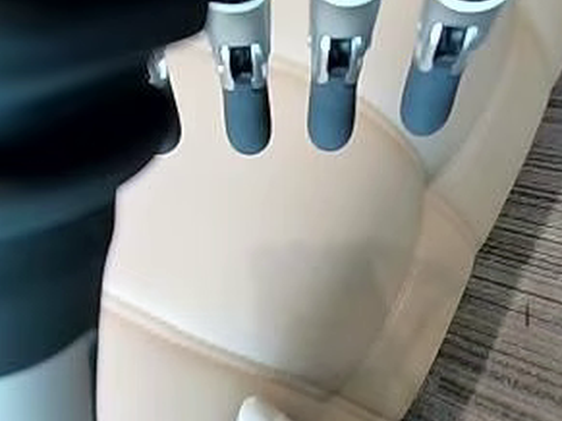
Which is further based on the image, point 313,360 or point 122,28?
point 313,360

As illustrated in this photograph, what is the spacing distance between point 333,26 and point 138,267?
257 millimetres

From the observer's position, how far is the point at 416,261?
459mm

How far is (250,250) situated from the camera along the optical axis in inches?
14.14

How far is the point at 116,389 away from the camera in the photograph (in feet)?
1.122

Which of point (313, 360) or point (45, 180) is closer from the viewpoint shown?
point (45, 180)

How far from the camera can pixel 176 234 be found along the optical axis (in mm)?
364

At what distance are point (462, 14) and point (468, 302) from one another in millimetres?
559

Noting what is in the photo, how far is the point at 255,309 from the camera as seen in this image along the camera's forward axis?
0.356 metres

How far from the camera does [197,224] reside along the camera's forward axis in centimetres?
36.3

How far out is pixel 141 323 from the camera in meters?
0.351

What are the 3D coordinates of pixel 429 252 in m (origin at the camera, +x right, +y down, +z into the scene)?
(0.111, 0.032, 0.472)

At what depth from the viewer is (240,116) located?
18.0 centimetres

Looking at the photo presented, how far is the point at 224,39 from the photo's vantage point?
14.1cm

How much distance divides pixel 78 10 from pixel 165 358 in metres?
0.316

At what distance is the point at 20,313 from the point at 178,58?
0.382 meters

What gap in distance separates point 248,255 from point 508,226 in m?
0.405

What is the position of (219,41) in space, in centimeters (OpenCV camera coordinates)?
(-1.5, -3.9, 14.5)

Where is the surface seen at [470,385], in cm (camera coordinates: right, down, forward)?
(18.7, 17.4, 61.5)

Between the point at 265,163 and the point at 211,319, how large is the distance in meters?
0.099
